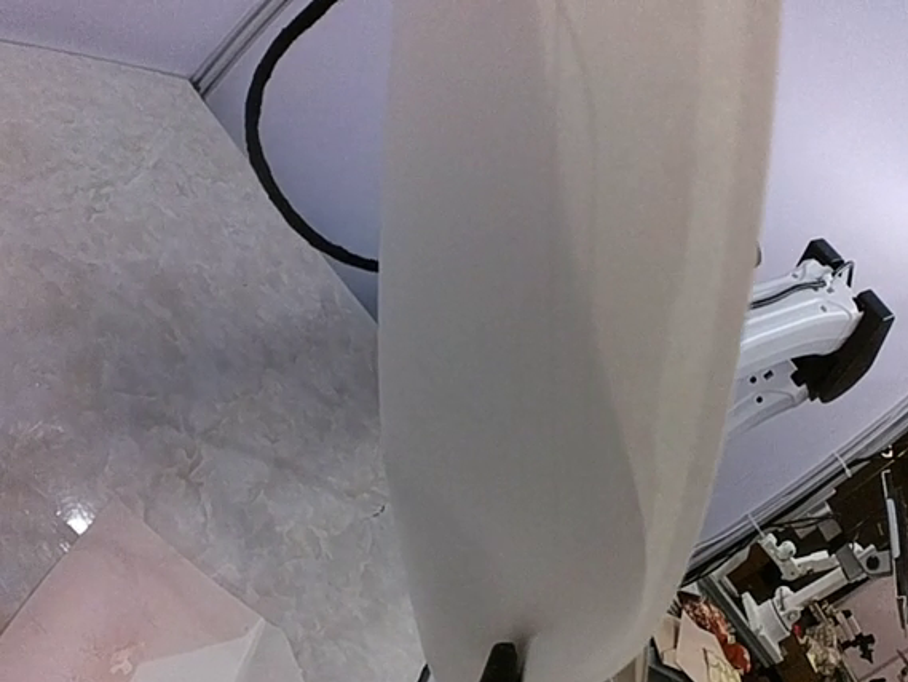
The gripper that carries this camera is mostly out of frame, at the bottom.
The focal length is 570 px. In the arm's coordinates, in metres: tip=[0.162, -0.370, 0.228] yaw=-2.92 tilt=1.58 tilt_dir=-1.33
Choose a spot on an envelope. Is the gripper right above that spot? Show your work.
Envelope: pixel (142, 663)
Going straight down, the gripper lands at: (519, 664)
Error right in the picture ≈ -0.026 m
Error up in the picture ≈ 0.071 m
Picture right, in the arm's axes = (cos(yaw), sin(yaw)) = (cos(-2.92), sin(-2.92)) = (-0.976, -0.220)
Picture up, in the arm's axes = (-sin(yaw), cos(yaw)) = (0.220, -0.976)
Move = error right * picture right + error up * picture up = -0.026 * (-0.976, -0.220) + 0.071 * (0.220, -0.976) = (0.041, -0.064) m
Goal = tip + move = (0.162, -0.370) + (0.041, -0.064) = (0.203, -0.434) m
Length of the move = sqrt(0.041^2 + (-0.064)^2) = 0.076 m
Lined up (within 0.02 m)? 0.076 >= 0.02, so no
